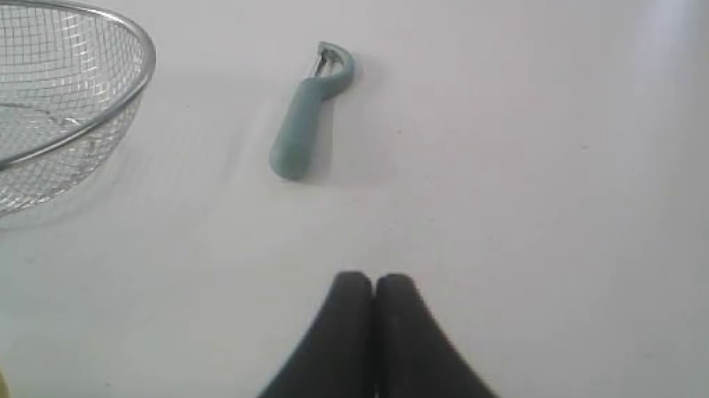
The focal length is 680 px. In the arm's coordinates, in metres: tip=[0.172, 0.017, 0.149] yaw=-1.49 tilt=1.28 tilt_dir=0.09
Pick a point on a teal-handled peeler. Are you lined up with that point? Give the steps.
Teal-handled peeler: at (301, 125)
Spot straight below the gripper: below the image
Gap right in the image ≈ -0.045 m
Gap up in the image ≈ 0.278 m
Image right, in the arm's axes = (cos(yaw), sin(yaw)) = (cos(-1.49), sin(-1.49)) = (0.081, -0.997)
Image up, in the arm's axes = (-sin(yaw), cos(yaw)) = (0.997, 0.081)
Move = gap right × image right + gap up × image up = -0.045 × (0.081, -0.997) + 0.278 × (0.997, 0.081) = (0.274, 0.067) m
Target = tip + move = (0.172, 0.017) + (0.274, 0.067) = (0.446, 0.084) m
Length of the move = √(0.274² + 0.067²) = 0.282 m
Lined up (within 0.02 m)? 0.282 ≥ 0.02, so no
